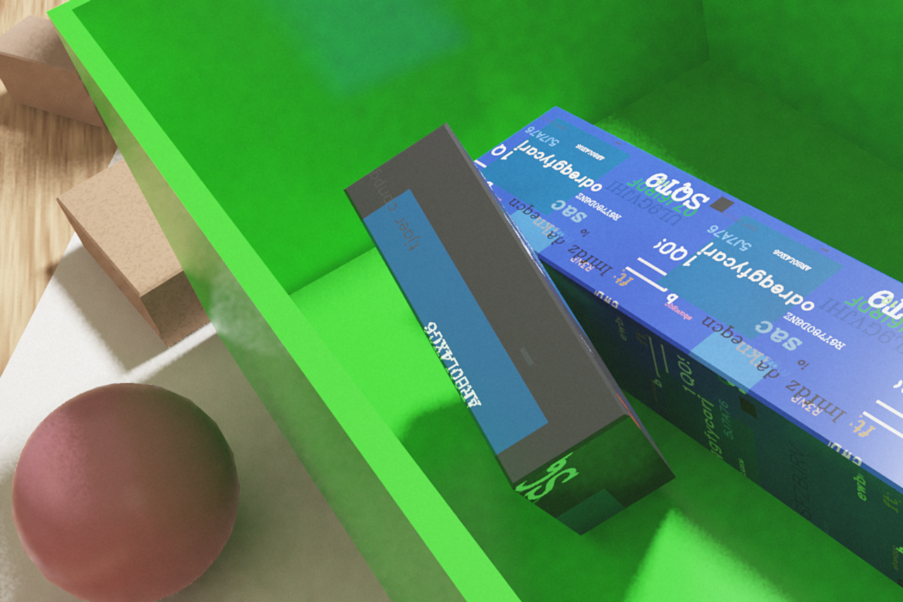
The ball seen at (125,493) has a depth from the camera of 11.9 inches.
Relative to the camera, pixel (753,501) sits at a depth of 12.2 inches.
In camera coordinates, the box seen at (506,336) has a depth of 10.3 inches.
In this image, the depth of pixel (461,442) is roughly 13.6 inches.
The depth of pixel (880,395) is 10.9 inches.
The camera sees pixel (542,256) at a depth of 13.3 inches.
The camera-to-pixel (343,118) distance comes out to 15.2 inches.
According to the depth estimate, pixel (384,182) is 11.1 inches from the camera.
